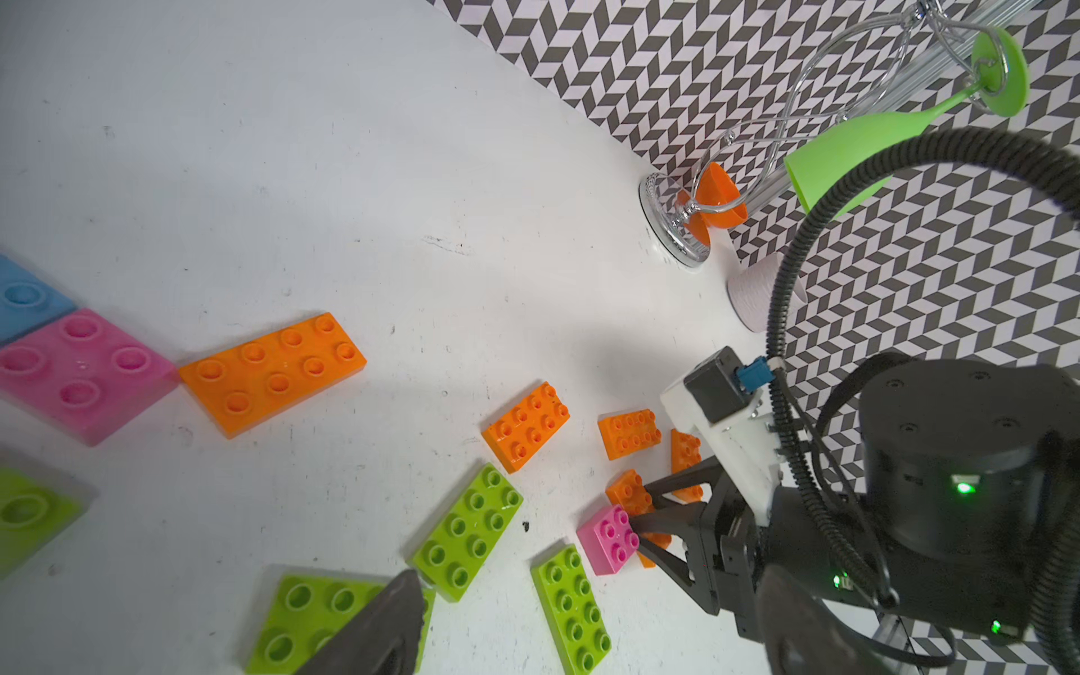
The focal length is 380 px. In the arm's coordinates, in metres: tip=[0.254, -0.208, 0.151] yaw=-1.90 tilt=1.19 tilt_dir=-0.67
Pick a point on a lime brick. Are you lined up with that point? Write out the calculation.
Lime brick: pixel (326, 620)
Spot straight below the gripper: (387, 599)
Gap right in the picture ≈ -0.026 m
Gap up in the picture ≈ -0.009 m
Picture right, in the arm's axes = (cos(yaw), sin(yaw)) = (cos(-1.90), sin(-1.90)) = (-0.323, -0.946)
Picture up, in the arm's axes = (-sin(yaw), cos(yaw)) = (0.946, -0.323)
Move = gap right × picture right + gap up × picture up = -0.026 × (-0.323, -0.946) + (-0.009) × (0.946, -0.323) = (0.000, 0.028) m
Goal = tip + move = (0.254, -0.208) + (0.000, 0.028) = (0.254, -0.180) m
Length of the move = √(0.000² + 0.028²) = 0.028 m
Lined up (within 0.02 m)? 0.028 ≥ 0.02, so no
